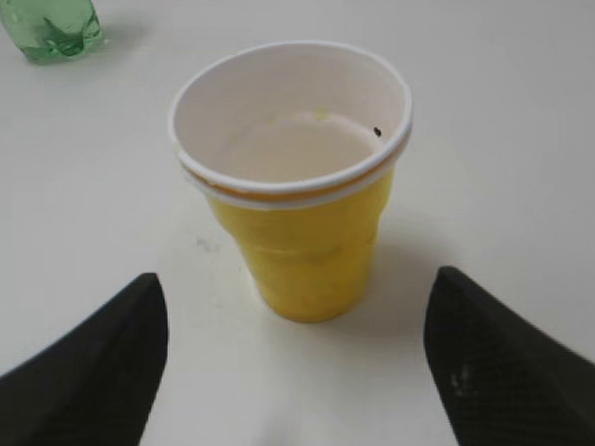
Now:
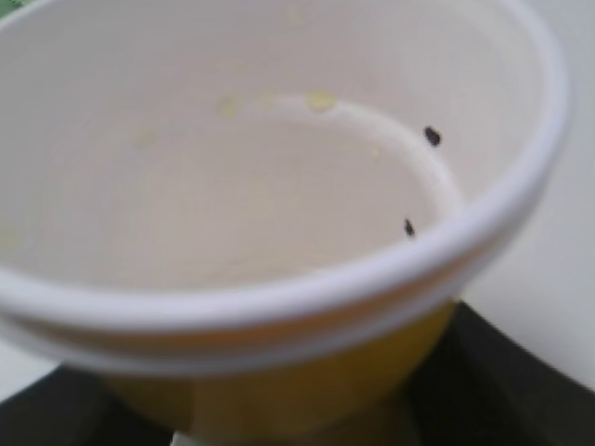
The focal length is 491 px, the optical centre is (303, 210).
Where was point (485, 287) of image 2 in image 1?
[410, 218]
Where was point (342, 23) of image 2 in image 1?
[337, 80]
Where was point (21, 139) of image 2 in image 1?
[205, 131]
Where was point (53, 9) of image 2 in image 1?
[216, 75]
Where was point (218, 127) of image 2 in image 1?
[274, 128]
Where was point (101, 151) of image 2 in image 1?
[227, 138]
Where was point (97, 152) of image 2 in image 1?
[225, 138]
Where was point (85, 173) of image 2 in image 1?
[221, 148]
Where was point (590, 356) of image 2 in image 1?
[461, 248]
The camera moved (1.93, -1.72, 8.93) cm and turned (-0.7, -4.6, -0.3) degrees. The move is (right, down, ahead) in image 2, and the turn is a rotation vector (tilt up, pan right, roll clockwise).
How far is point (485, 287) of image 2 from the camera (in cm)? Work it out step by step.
In image 1: (410, 218)
Lens distortion: small
With the camera's turn undone = (410, 218) rotated by (0.7, 4.6, 0.3) degrees = (452, 213)
Parallax in y = 213 − 287 = -74 px
Pixels from centre = 213 − 210 = 3 px
Depth = (focal length × move down − pixels from centre × move ahead) / parallax = (491 × (-1.72) − 3 × 8.93) / (-74) = (-844.52 − 26.79) / (-74) = -871.31 / (-74) = 11.8 cm
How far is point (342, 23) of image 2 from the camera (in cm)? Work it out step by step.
In image 1: (337, 80)
Lens distortion: small
With the camera's turn undone = (337, 80) rotated by (0.7, 4.6, 0.3) degrees = (378, 73)
Parallax in y = 73 − 23 = 50 px
Pixels from centre = 73 − 210 = -137 px
Depth = (focal length × move down − pixels from centre × move ahead) / parallax = (491 × (-1.72) − (-137) × 8.93) / 50 = (-844.52 − (-1223.41)) / 50 = 378.89 / 50 = 7.6 cm
